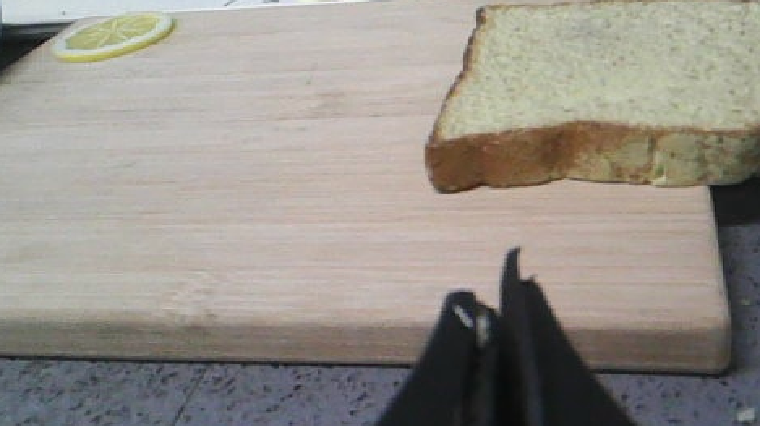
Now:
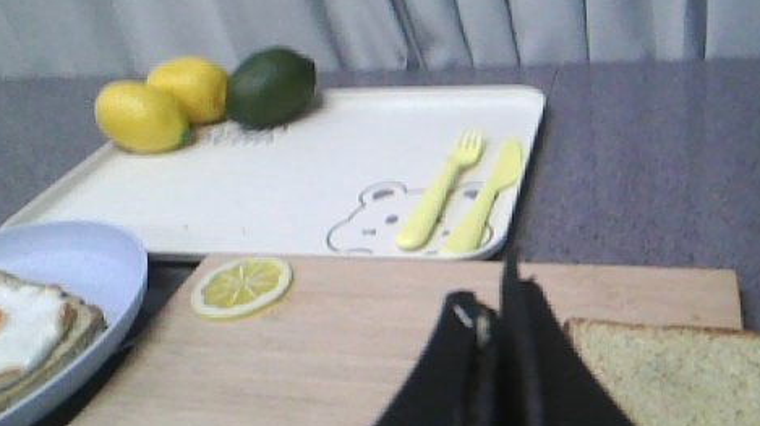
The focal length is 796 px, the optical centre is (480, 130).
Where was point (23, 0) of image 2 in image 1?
out of view
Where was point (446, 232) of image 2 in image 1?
out of view
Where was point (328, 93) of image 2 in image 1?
out of view
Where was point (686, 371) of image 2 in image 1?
[614, 28]
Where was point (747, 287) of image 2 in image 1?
hidden
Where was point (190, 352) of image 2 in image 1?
[43, 86]
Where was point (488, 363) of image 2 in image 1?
on the gripper
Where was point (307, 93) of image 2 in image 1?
out of view
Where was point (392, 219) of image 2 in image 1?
out of view
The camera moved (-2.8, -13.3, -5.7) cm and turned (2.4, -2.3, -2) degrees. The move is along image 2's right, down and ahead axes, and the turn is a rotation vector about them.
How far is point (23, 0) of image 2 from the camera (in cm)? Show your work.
Same point in image 1: out of view, so can't triangulate
Estimated depth ~ 89.3 cm
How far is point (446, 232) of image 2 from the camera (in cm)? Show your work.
Same point in image 1: out of view, so can't triangulate
Estimated depth ~ 53.7 cm
